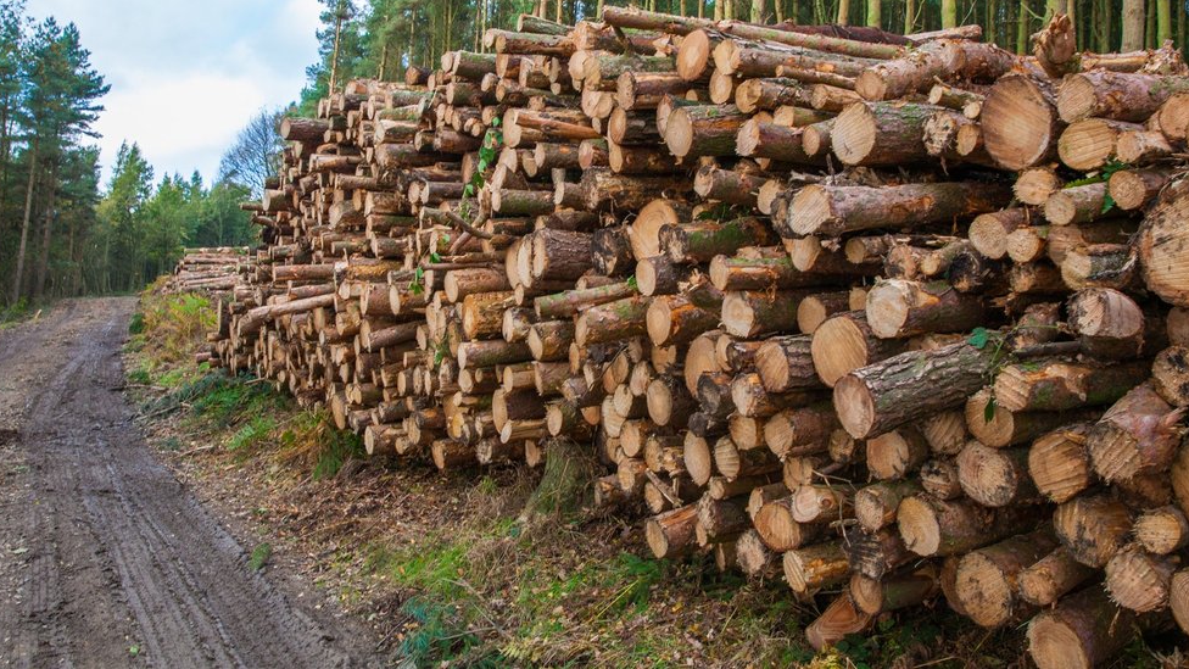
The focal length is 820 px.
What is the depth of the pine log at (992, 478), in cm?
312.7
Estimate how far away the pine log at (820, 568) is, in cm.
379.3
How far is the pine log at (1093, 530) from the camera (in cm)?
284.6
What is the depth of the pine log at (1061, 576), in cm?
300.0
